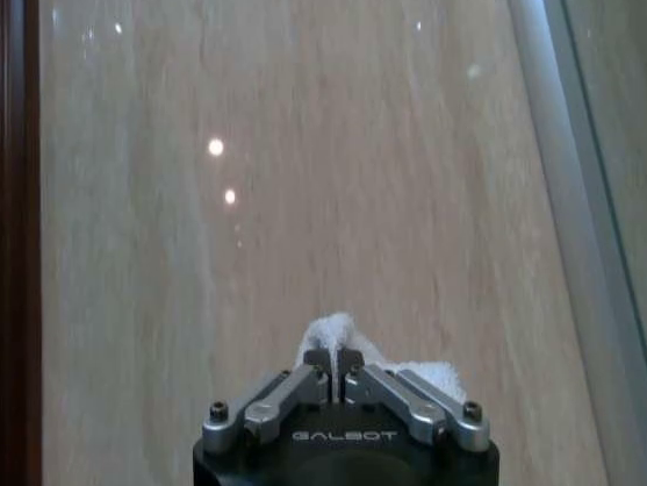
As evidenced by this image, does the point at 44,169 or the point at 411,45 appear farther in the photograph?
the point at 411,45

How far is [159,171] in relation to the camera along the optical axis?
1.007 feet

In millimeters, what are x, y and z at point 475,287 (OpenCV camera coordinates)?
(128, 28, 323)

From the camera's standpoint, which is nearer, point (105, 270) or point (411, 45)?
point (105, 270)

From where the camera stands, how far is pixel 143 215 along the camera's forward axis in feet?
0.984

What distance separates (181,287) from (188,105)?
4.62 inches

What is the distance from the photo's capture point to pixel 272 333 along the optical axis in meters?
0.299

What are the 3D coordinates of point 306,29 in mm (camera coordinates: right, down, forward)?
(-16, -146, 343)

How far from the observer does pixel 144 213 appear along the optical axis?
30.0cm

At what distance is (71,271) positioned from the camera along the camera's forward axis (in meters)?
0.287

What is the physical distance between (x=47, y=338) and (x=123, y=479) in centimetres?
9.9

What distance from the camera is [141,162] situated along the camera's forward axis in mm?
306

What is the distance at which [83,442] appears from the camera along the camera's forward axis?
0.890 ft

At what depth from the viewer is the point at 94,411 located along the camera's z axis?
275 millimetres

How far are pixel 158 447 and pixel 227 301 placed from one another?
0.306 feet

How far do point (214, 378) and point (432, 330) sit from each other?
17.8 cm

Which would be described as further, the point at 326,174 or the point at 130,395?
the point at 326,174

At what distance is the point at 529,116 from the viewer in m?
0.351

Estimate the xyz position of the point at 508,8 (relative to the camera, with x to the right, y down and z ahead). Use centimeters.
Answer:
(17.9, -17.1, 36.8)

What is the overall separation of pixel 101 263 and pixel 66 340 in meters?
0.049

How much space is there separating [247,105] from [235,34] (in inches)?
2.07
